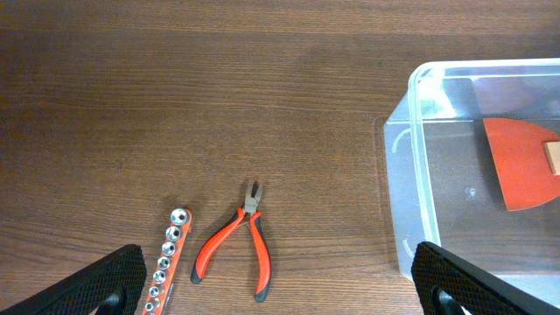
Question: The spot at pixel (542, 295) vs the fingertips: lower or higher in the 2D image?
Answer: lower

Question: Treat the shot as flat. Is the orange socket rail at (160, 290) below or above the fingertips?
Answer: below

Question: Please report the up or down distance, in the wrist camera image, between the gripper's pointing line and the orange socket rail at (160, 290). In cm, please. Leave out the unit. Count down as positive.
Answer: +15.2

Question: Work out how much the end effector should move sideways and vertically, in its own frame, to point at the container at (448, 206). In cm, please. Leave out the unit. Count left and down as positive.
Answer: [-17.3, +10.0]

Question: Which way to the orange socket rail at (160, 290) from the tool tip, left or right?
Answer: left

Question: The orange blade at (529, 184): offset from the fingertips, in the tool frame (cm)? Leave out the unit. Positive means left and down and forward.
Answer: [-25.1, +7.6, +17.2]

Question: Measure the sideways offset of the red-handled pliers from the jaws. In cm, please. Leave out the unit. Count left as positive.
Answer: +3.2

